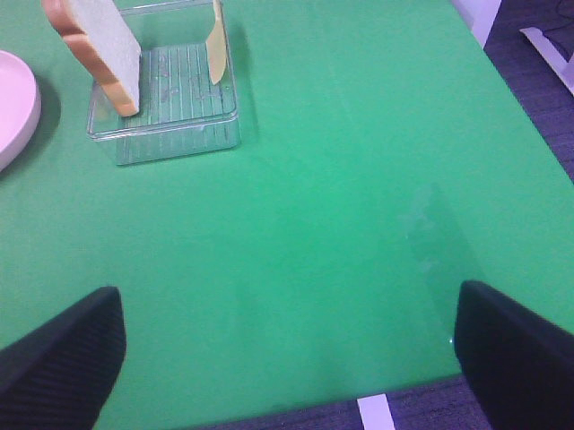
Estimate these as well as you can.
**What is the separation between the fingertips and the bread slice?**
I'd put it at 370 mm.

